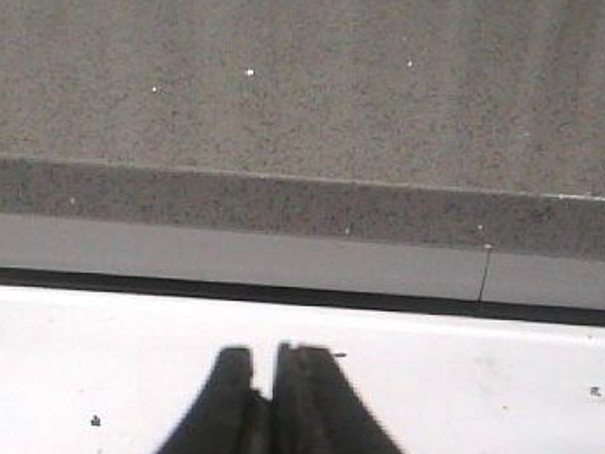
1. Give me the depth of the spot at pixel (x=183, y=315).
About 21.5in.
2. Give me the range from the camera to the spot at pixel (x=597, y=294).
About 21.7in.
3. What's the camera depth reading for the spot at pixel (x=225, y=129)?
About 21.9in.
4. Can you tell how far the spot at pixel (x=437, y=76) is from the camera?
About 25.7in.
